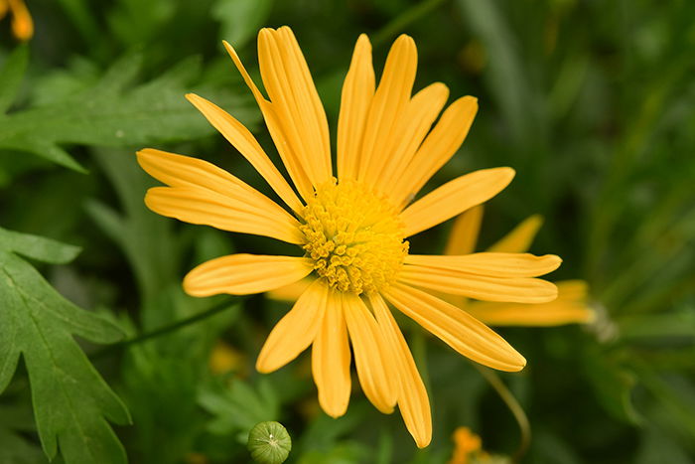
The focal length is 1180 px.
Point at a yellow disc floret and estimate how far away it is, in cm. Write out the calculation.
Position in the image: (353, 237)
Edge pixels: (322, 185), (384, 287)
Size in pixels = √((384 - 322)² + (287 - 185)²) = 119 px
True size ≈ 1.7 cm
Distance from the camera = focal length · true size / size in pixels = 1180 · 1.7 / 119 = 16.9 cm
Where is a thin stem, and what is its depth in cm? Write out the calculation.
Position in the image: (165, 330)
Edge pixels: (91, 358), (236, 302)
Size in pixels = √((236 - 91)² + (358 - 302)²) = 155 px
True size ≈ 2.1 cm
Distance from the camera = focal length · true size / size in pixels = 1180 · 2.1 / 155 = 16.0 cm
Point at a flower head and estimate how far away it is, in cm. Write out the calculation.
Position in the image: (352, 224)
Edge pixels: (227, 45), (504, 370)
Size in pixels = √((504 - 227)² + (370 - 45)²) = 427 px
True size ≈ 6.0 cm
Distance from the camera = focal length · true size / size in pixels = 1180 · 6.0 / 427 = 16.6 cm
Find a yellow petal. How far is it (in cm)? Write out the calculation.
Position in the image: (212, 198)
Edge pixels: (139, 162), (300, 233)
Size in pixels = √((300 - 139)² + (233 - 162)²) = 176 px
True size ≈ 2.2 cm
Distance from the camera = focal length · true size / size in pixels = 1180 · 2.2 / 176 = 14.8 cm
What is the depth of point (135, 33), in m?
0.209
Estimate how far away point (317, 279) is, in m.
0.163
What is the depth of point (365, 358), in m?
0.154
